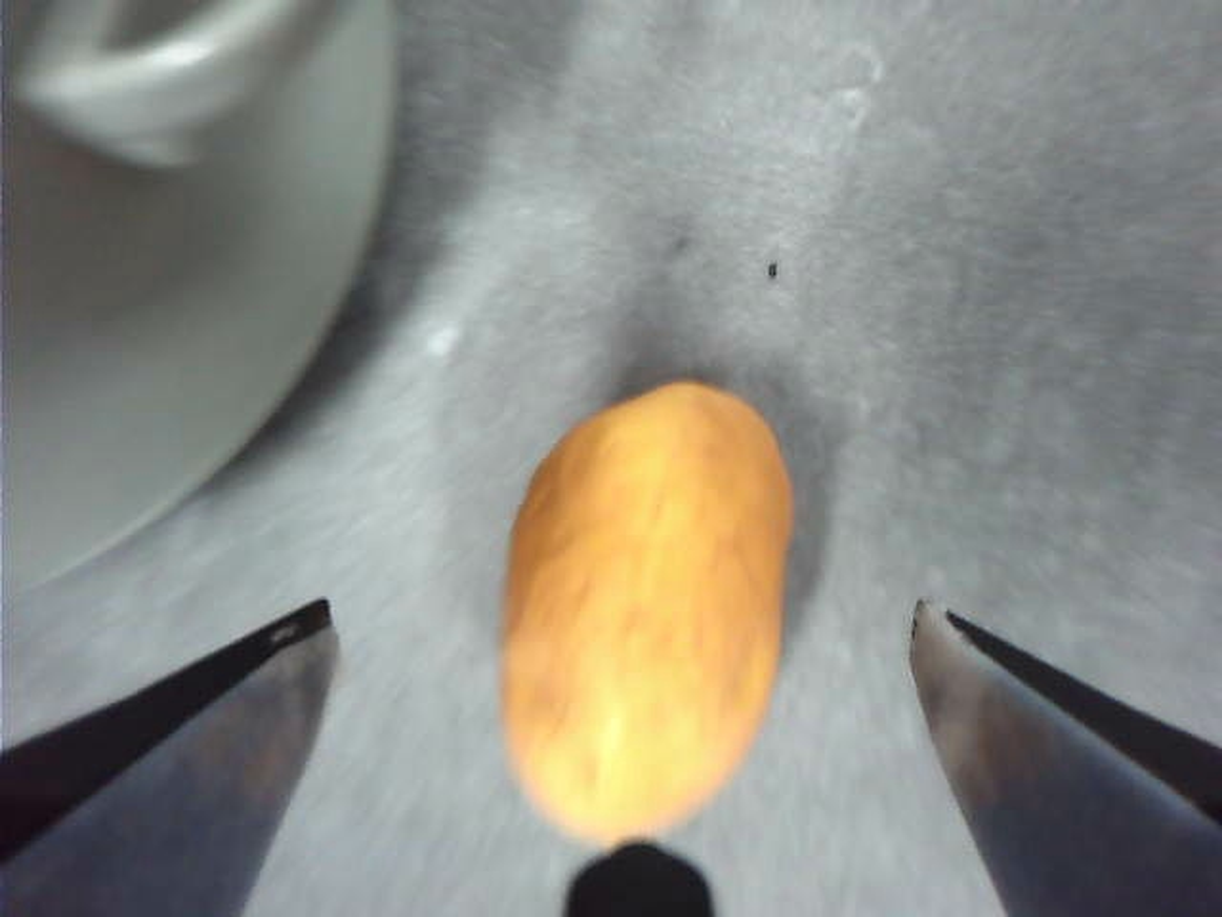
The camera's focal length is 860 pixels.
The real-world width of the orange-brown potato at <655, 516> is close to 5.3 centimeters.
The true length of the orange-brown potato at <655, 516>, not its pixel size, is 8.4 centimeters.
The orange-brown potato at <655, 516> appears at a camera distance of 15.5 centimeters.
